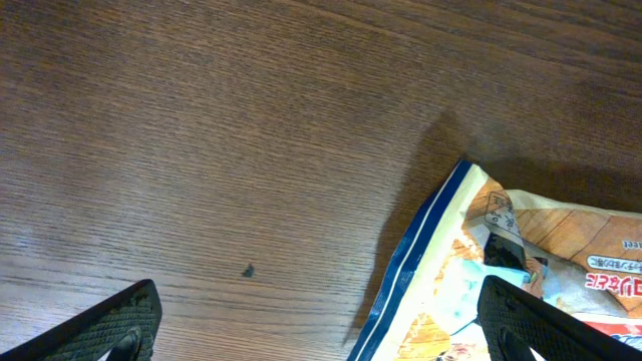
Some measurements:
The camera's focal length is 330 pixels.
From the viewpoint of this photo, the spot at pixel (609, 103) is 15 centimeters away.
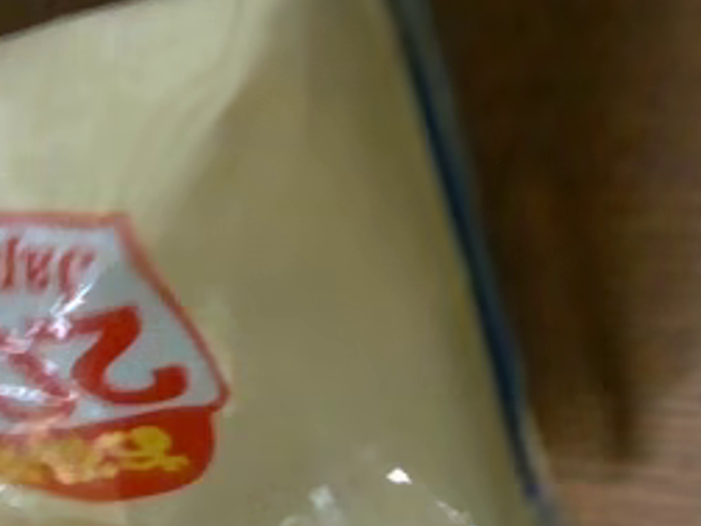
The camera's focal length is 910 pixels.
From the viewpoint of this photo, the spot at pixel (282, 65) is 8 centimeters away.
